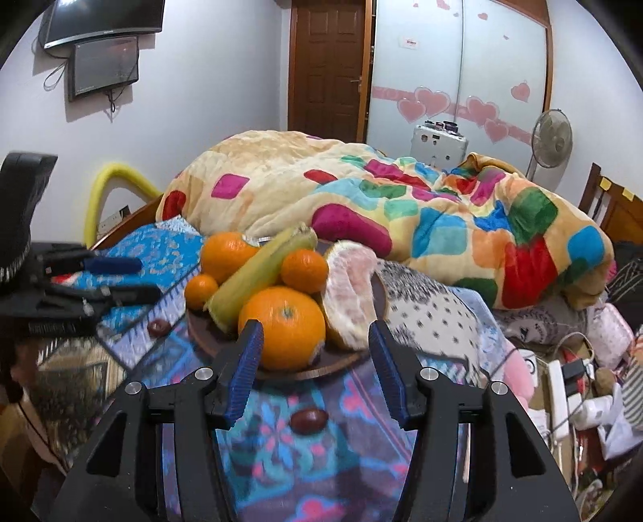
Operator: Could you figure out which of the point at column 359, row 287 and the point at column 136, row 254 is farther away?
Robot: Of the pair the point at column 359, row 287 and the point at column 136, row 254, the one farther out is the point at column 136, row 254.
Operator: Please determine how far apart the point at column 136, row 254 and the point at column 443, row 338 are.
Robot: distance from the point at column 136, row 254 to the point at column 443, row 338 is roughly 41.6 cm
Operator: Find the depth of the point at column 482, row 136.
Robot: Looking through the camera, the point at column 482, row 136 is about 138.8 cm away.
